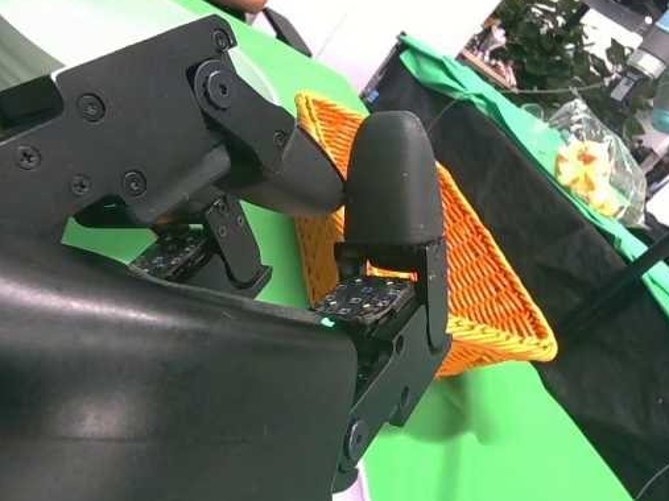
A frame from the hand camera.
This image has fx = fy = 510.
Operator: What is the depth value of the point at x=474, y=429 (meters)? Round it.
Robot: 0.40 meters.
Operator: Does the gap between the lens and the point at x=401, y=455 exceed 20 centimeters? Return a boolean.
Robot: True
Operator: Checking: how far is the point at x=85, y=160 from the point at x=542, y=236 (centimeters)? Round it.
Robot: 92 centimeters.
